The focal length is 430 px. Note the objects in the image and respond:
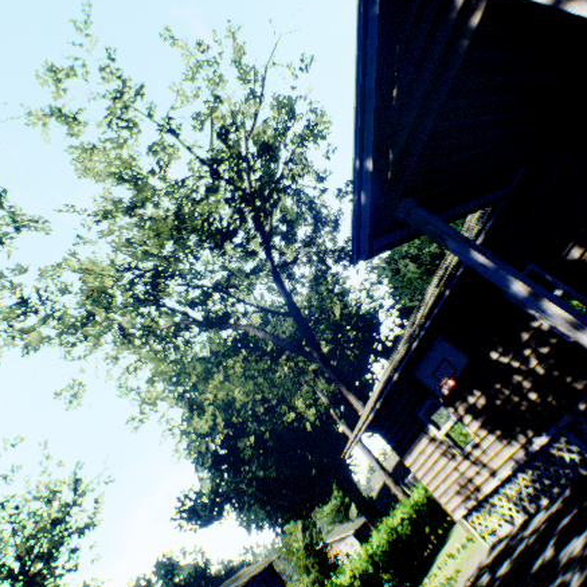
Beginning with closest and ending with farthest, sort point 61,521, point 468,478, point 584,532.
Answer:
point 584,532 < point 468,478 < point 61,521

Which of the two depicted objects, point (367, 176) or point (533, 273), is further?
point (533, 273)

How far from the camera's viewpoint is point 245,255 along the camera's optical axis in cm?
2264

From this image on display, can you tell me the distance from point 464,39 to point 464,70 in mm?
300

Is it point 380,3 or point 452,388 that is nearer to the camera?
point 380,3

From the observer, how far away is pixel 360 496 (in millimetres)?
51840

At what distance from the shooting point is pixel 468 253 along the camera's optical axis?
15.9 ft

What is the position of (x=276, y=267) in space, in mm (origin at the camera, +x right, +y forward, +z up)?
(-861, 21316, 1332)

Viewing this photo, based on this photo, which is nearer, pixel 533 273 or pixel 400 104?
pixel 400 104

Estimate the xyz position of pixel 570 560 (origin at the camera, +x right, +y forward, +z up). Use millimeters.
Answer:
(4460, 7235, -4271)

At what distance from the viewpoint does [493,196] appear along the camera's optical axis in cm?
743

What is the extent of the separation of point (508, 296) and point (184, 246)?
12.1 m

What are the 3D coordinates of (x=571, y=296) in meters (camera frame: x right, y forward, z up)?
(11.79, 18.15, -0.06)

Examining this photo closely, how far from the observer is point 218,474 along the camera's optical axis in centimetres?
4907

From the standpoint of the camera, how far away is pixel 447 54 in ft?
13.9

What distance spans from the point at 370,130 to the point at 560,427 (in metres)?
8.95

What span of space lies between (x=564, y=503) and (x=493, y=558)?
2797mm

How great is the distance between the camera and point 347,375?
54173 millimetres

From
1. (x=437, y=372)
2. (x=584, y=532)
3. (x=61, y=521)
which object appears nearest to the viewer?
(x=584, y=532)

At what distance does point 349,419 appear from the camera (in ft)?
188

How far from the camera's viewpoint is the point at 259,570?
48.5 meters

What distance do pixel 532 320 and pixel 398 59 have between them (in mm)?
7251

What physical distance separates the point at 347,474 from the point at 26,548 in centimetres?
3297
